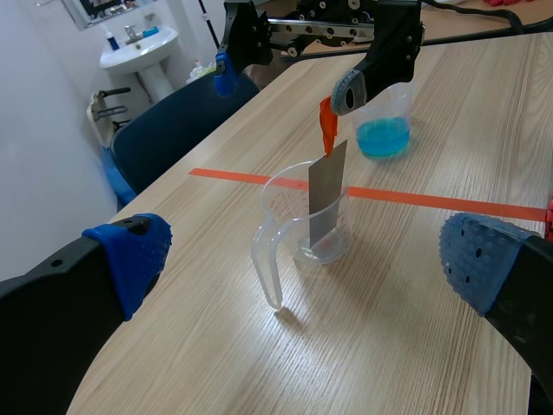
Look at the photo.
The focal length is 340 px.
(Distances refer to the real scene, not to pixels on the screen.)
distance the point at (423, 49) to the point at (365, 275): 64 cm
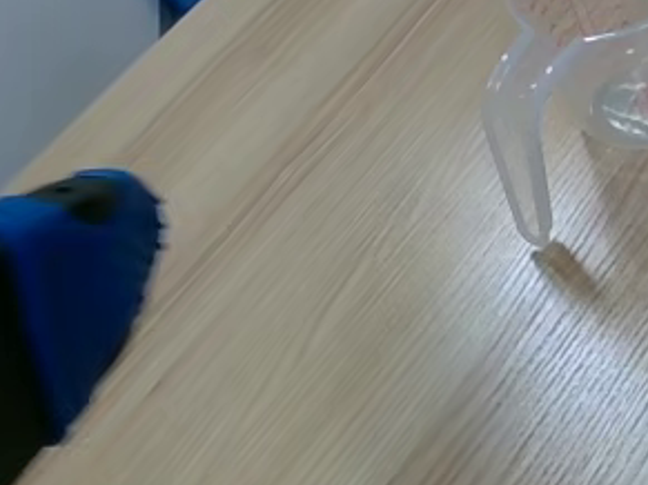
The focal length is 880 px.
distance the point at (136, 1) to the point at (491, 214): 172 cm
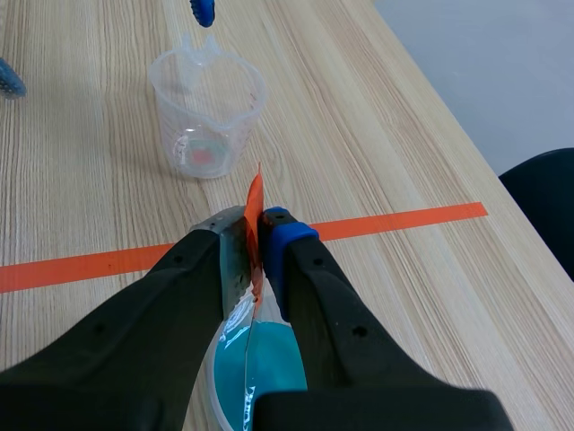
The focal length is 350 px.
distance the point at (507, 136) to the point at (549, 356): 75 cm
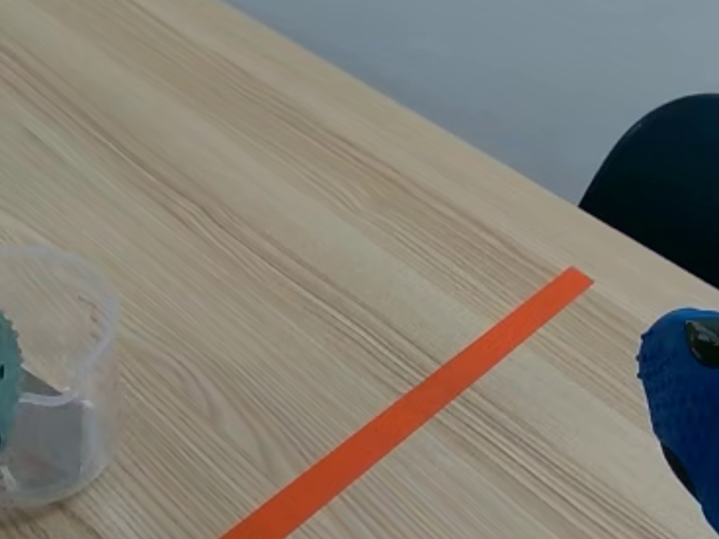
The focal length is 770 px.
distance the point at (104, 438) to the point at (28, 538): 5 cm
